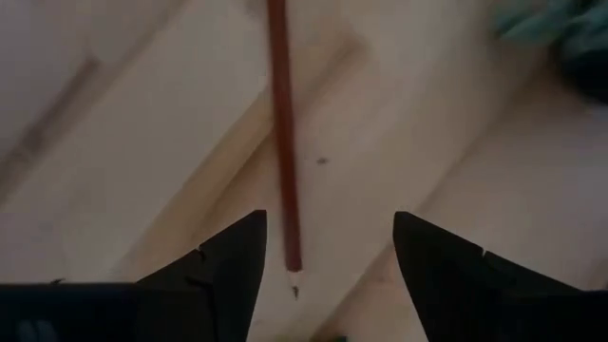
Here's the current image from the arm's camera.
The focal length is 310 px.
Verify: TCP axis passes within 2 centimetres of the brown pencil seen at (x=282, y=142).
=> no
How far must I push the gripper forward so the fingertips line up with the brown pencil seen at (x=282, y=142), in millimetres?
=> roughly 31 millimetres
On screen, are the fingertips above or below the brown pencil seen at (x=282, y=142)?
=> below
